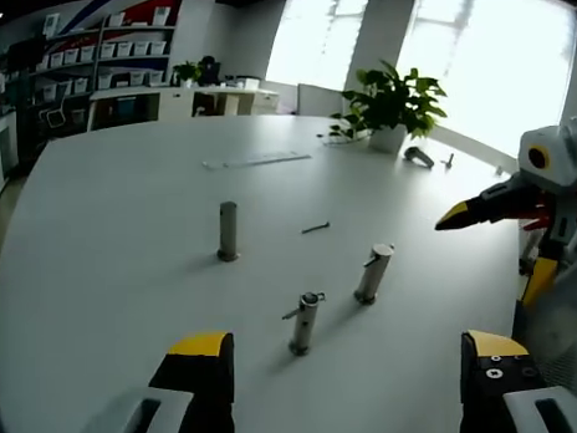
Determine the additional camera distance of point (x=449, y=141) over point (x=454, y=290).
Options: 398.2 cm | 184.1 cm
184.1 cm
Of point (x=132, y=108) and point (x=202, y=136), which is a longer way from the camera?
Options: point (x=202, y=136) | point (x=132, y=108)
point (x=132, y=108)
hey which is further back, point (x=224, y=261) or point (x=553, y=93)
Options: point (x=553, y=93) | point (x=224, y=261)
point (x=553, y=93)
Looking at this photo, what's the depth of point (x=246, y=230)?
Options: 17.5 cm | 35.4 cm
35.4 cm
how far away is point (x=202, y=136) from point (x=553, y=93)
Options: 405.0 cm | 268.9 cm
268.9 cm
